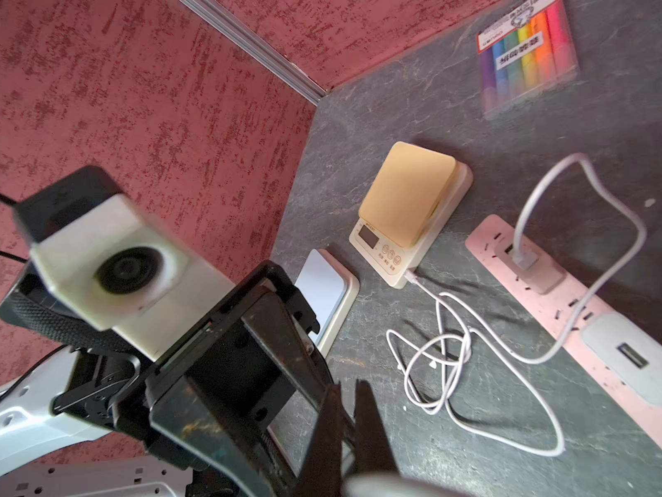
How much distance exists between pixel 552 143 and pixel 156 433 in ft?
1.317

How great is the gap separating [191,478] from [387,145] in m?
0.555

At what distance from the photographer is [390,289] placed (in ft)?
1.326

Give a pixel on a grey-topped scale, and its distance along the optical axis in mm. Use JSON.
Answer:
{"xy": [324, 288], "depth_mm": 469}

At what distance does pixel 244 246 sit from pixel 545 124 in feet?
2.171

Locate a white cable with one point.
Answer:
(446, 372)

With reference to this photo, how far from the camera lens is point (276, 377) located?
0.169 m

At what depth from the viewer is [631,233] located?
0.224 m

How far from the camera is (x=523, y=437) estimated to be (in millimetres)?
246

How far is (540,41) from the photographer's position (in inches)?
12.14

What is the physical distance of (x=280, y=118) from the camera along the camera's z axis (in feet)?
2.495

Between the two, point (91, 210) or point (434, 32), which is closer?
point (91, 210)

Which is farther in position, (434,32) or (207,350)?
(434,32)

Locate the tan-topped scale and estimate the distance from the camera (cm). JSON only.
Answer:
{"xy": [408, 202], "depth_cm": 37.8}

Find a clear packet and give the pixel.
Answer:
(524, 60)

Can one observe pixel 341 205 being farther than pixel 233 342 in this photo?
Yes

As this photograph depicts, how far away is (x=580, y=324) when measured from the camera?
0.704 ft

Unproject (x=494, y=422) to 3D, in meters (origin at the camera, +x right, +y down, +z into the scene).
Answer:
(0.158, 0.156, 0.267)

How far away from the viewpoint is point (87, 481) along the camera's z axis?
1.090ft

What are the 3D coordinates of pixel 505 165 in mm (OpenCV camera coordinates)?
(207, -91, 320)

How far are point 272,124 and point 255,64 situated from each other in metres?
0.135
